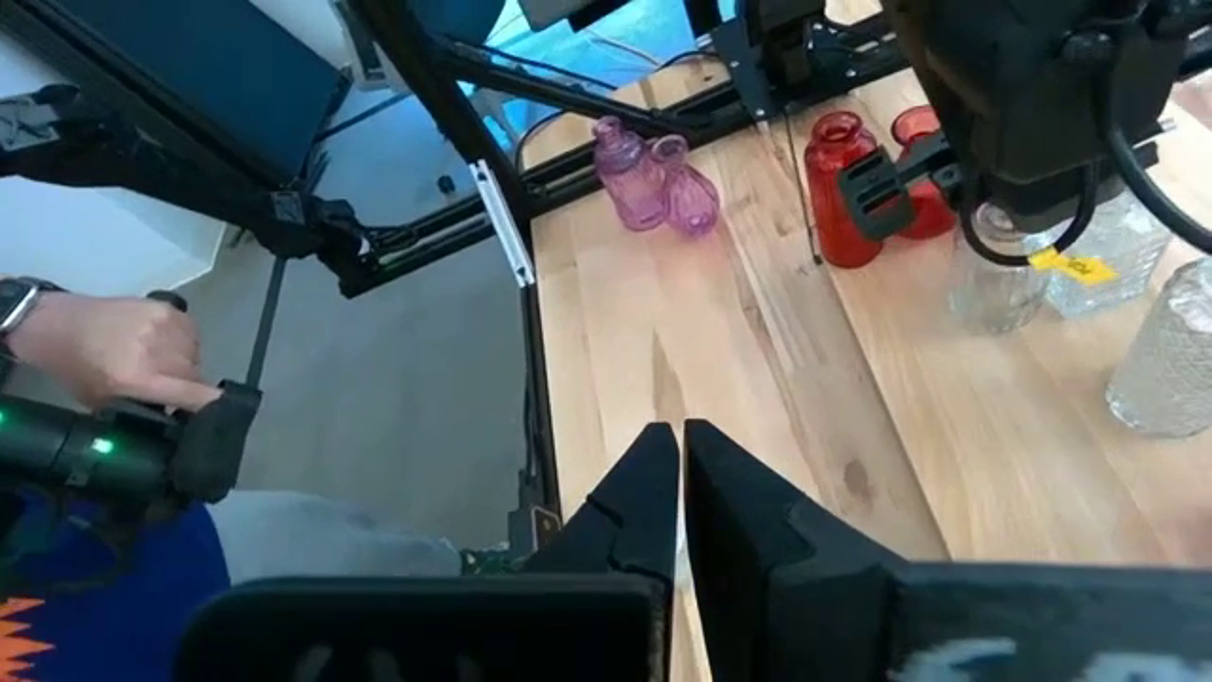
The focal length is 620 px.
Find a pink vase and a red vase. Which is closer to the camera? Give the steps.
Pink vase: at (692, 197), depth ≈ 63.1 cm
Red vase: at (843, 141), depth ≈ 43.6 cm
Compare the depths: 43.6 < 63.1
Answer: red vase
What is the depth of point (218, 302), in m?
2.665
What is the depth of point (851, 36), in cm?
72.4
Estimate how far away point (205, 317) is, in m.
2.637
